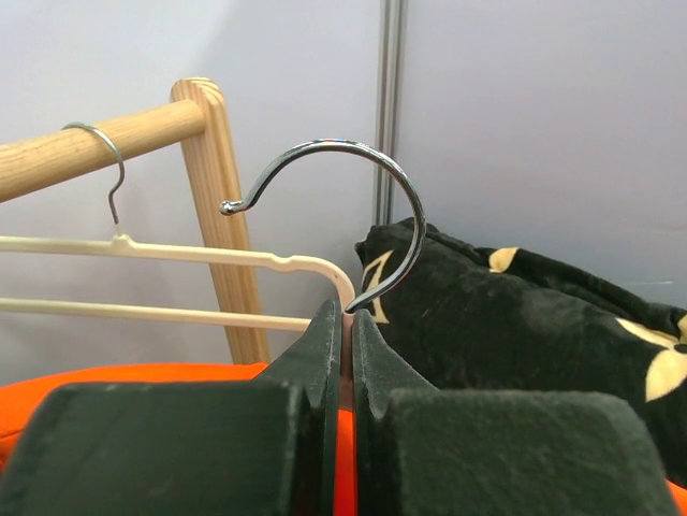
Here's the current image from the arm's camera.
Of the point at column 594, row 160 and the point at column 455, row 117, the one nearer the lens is the point at column 594, row 160.
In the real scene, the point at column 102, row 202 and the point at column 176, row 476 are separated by 0.510 m, point to point.
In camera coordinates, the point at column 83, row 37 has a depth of 0.393 m.
